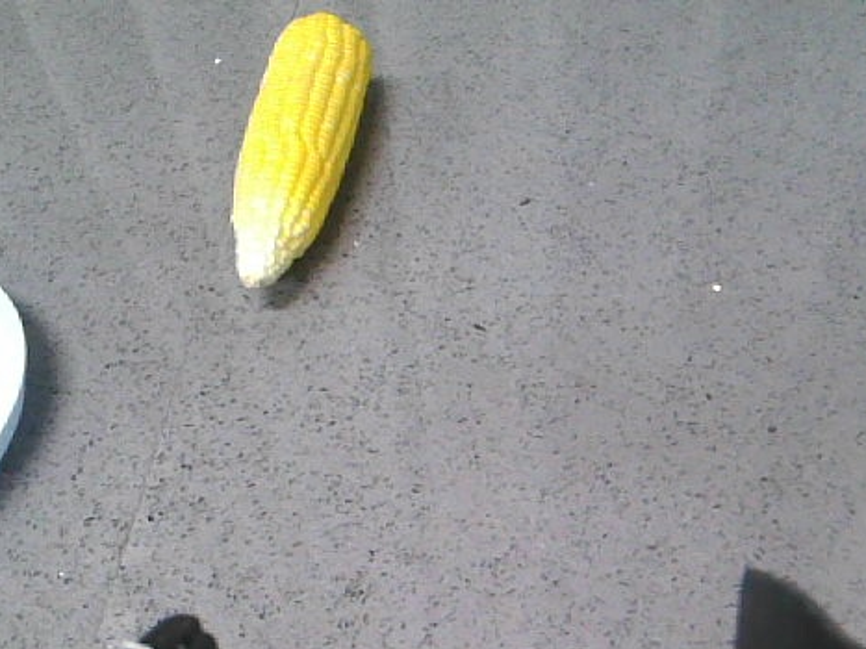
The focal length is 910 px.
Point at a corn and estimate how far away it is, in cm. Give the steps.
Position in the image: (305, 119)
Opposite edges: (244, 137), (343, 165)
Span in the image = sqrt((343 - 244)**2 + (165 - 137)**2) = 103 px
Physical span ~ 4.6 cm
Distance from the camera = focal length * physical span / span in the image = 910 * 4.6 / 103 = 40.6 cm
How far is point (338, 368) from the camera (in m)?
0.38
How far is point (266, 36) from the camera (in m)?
0.55
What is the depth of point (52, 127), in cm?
49.7
